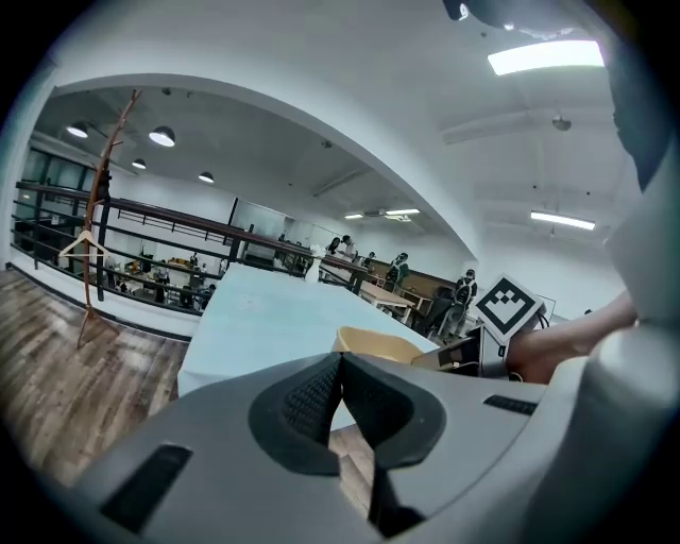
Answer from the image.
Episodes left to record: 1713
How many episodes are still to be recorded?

1713 episodes

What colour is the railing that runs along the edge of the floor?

The railing is dark, close to black, with a brownish top rail.

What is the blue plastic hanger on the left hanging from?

The hanger looks like pale wood rather than blue plastic, and it hangs from a wooden coat stand.

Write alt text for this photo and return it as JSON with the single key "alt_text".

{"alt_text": "Fisheye view over a gripper's jaws towards a covered table, with a railing, a coat stand and people in a large workspace beyond."}

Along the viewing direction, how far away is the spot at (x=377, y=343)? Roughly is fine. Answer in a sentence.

The spot at (x=377, y=343) has a depth from the camera of 25 cm.

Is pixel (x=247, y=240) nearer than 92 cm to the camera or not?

no

